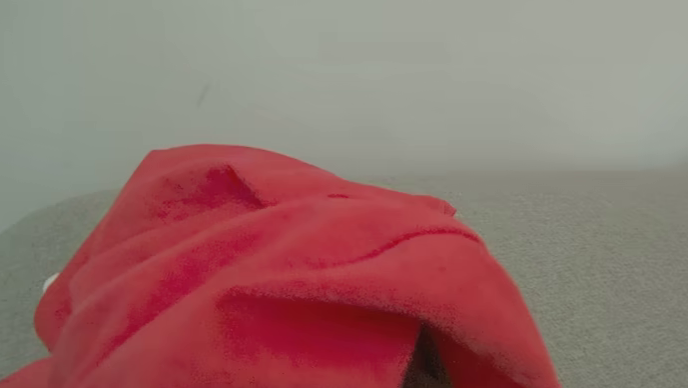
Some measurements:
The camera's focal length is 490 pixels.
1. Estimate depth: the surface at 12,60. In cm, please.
Roughly 39.7 cm from the viewpoint.
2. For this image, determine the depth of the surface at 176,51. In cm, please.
Roughly 42.2 cm from the viewpoint.
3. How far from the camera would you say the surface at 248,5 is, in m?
The camera is 0.414 m from the surface at 248,5.
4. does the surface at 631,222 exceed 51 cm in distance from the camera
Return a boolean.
false
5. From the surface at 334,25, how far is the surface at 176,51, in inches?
Roughly 5.1 in in a straight line.
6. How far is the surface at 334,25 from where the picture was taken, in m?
Around 0.437 m.
